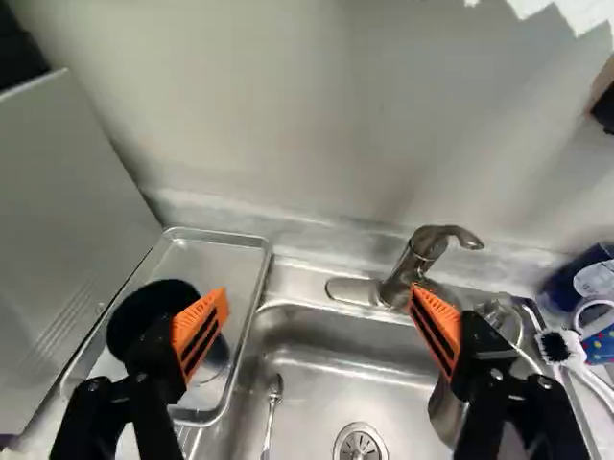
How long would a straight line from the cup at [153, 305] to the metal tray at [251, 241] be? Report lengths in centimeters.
roughly 24.8 centimetres
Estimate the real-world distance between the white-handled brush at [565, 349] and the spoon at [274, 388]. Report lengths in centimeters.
roughly 54.4 centimetres
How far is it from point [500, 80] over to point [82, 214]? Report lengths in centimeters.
roughly 55.2 centimetres
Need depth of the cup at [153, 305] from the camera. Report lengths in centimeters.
roughly 26.3 centimetres
